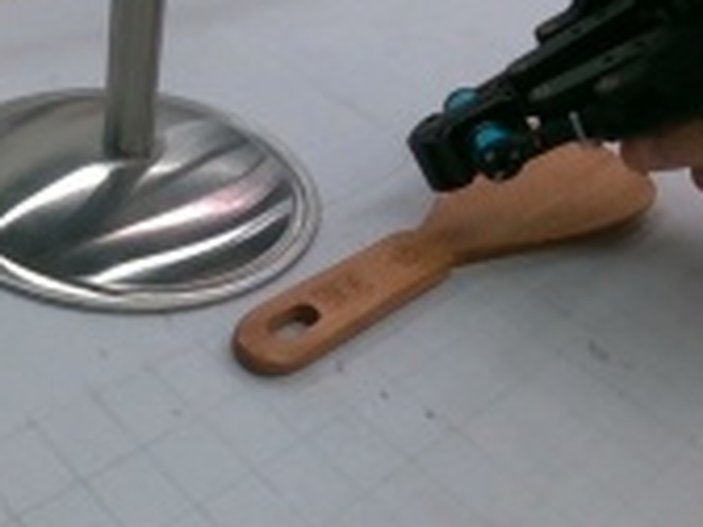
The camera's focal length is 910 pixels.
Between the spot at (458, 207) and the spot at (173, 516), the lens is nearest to the spot at (173, 516).
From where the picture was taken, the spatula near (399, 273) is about 12.3 in away.
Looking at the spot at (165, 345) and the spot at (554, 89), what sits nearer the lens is the spot at (165, 345).
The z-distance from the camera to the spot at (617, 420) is 11.4 in.
